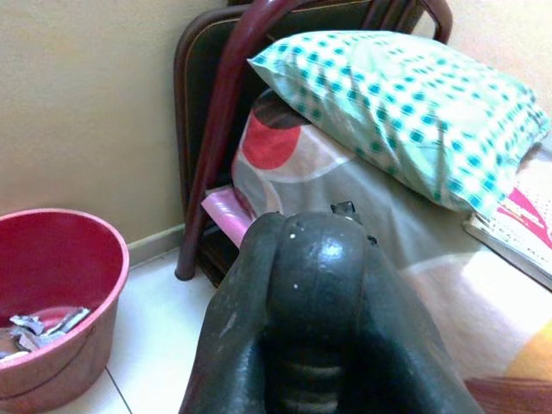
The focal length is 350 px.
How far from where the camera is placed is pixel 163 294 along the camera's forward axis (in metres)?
0.828

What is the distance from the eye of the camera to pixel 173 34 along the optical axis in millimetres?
567

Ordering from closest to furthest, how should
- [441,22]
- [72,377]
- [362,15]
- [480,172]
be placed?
[480,172] < [72,377] < [362,15] < [441,22]

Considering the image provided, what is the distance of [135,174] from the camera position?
0.702m

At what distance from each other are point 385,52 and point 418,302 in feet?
1.749

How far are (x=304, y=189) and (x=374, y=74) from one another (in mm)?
190

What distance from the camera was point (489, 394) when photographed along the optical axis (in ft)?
1.397

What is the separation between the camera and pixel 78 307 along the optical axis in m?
0.712

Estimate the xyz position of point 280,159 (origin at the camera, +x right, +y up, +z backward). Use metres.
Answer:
(0.006, 0.070, -0.564)

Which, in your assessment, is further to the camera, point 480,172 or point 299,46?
point 299,46

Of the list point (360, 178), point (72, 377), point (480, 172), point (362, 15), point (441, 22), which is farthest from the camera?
point (441, 22)

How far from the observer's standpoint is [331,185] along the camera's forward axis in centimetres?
51.2

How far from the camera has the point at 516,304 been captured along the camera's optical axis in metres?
0.406

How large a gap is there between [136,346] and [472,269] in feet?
2.145

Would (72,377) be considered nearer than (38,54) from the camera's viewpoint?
No

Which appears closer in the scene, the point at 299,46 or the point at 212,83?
the point at 299,46

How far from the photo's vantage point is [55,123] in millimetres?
540

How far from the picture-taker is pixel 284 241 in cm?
6.4

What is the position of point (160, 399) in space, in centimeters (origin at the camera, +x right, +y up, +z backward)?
(-22.6, -38.1, -67.7)

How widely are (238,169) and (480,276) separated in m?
0.413

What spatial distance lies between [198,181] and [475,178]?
0.478m

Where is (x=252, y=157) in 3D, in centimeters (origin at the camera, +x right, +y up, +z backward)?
(-4.3, 7.9, -60.4)

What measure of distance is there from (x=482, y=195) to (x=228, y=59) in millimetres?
403
